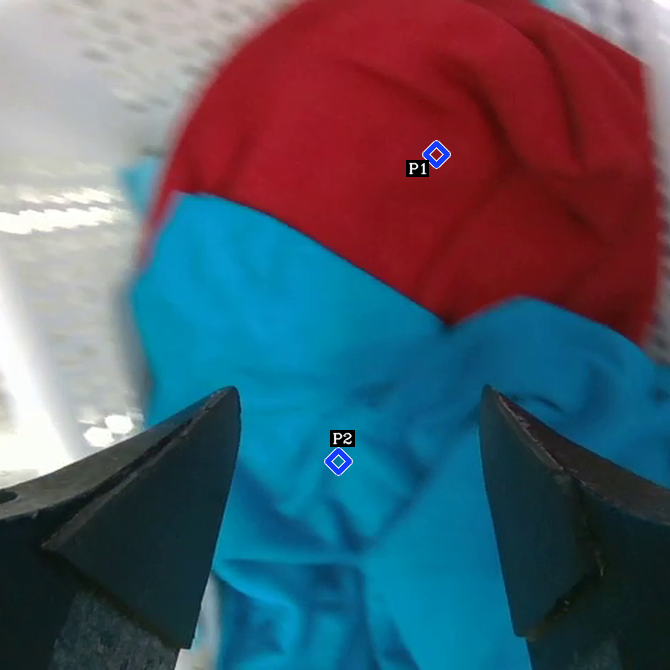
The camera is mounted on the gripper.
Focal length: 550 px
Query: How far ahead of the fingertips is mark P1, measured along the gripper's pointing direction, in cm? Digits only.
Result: 9.6
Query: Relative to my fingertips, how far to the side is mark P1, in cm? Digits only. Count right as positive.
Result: 2.6
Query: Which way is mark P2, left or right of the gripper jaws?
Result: left
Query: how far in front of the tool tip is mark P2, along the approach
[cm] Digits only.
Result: 1.9
